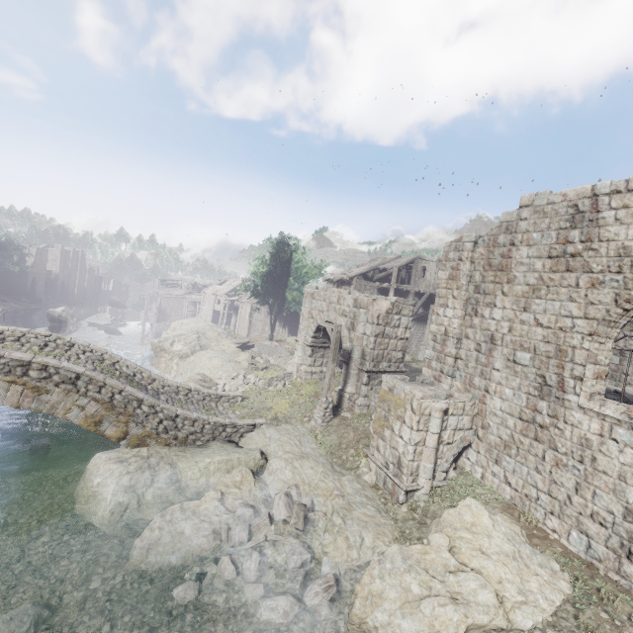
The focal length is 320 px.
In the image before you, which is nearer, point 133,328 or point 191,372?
point 191,372

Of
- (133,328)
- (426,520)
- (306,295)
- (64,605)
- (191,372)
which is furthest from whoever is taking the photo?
(133,328)

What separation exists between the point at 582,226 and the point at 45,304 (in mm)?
82936

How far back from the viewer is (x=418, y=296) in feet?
96.0

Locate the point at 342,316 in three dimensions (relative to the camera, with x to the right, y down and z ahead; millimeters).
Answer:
(1487, -28, 17953)

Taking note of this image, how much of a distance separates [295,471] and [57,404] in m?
8.60

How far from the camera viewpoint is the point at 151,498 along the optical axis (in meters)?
10.7

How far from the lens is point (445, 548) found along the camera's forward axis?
263 inches

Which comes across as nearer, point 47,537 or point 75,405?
point 47,537

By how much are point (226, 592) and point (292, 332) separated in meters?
39.4

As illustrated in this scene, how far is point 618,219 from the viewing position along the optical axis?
26.8ft

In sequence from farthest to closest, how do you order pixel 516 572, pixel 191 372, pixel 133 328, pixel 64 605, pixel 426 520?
pixel 133 328 → pixel 191 372 → pixel 426 520 → pixel 64 605 → pixel 516 572

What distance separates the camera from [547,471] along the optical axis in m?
8.95

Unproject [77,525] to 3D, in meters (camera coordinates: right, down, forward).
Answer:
(-7.32, 6.41, 9.70)

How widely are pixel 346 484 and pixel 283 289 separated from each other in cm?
2933

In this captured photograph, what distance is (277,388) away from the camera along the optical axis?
1939 centimetres

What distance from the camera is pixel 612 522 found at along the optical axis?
24.9 feet

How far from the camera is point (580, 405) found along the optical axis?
8.48 meters

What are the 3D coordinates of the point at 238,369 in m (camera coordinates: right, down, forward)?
(-5.93, 4.04, 24.19)

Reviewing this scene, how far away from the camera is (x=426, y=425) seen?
1017 cm

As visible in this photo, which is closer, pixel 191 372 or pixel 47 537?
pixel 47 537

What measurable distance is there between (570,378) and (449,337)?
3.91 meters

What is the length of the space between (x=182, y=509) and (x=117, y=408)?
15.4 feet
